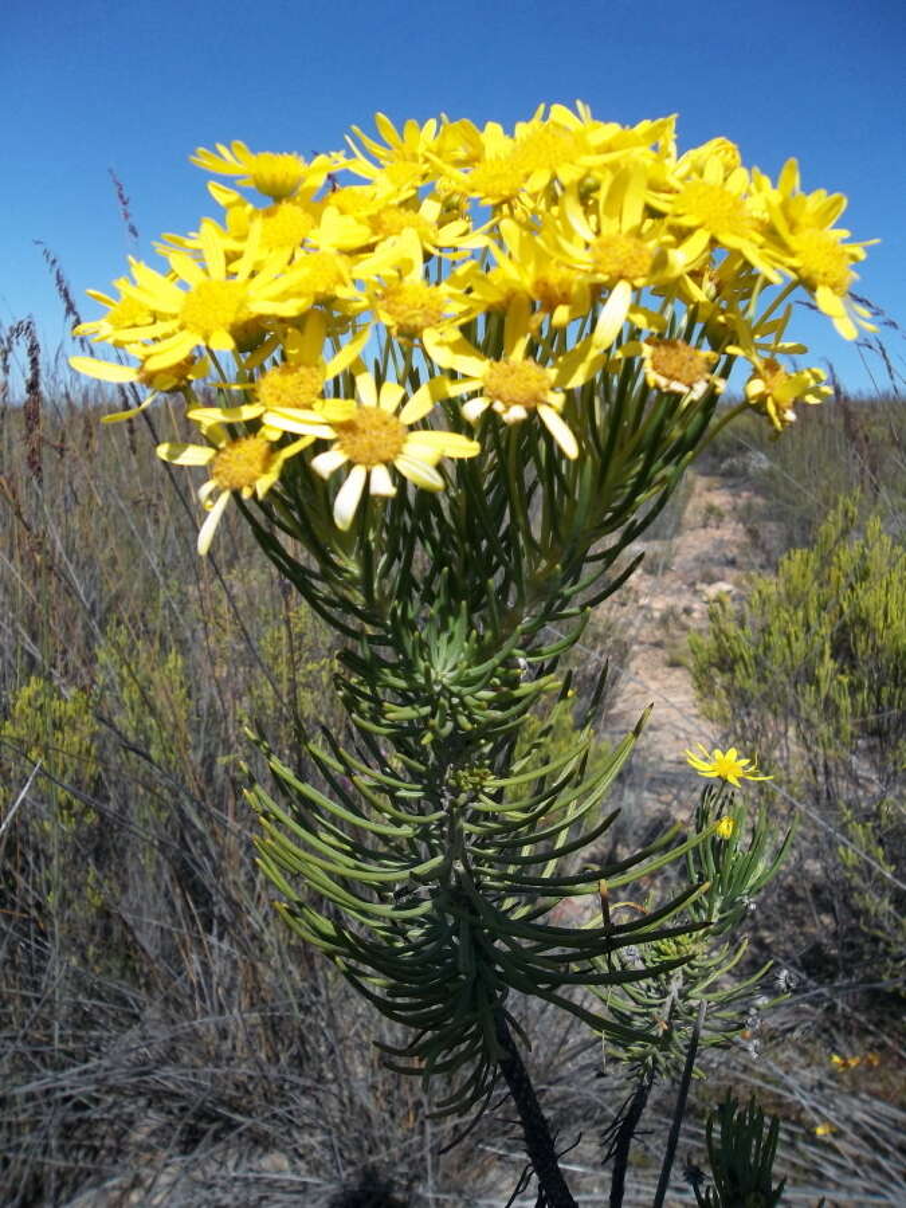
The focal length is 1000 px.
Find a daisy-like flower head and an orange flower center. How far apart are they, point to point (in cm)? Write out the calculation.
Daisy-like flower head: pixel (208, 301), depth ≈ 19.1 cm
Orange flower center: pixel (714, 210), depth ≈ 18.8 cm
Difference across the image ≈ 9.7 cm
Depth difference = 19.1 - 18.8 = 0.3 cm
Total distance = √(difference across the image² + depth difference²) = √(9.7² + 0.3²) = 9.7 cm
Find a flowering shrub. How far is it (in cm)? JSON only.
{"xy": [483, 532], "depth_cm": 20.9}
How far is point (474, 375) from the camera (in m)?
0.185
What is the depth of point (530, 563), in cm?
21.7
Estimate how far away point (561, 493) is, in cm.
21.1
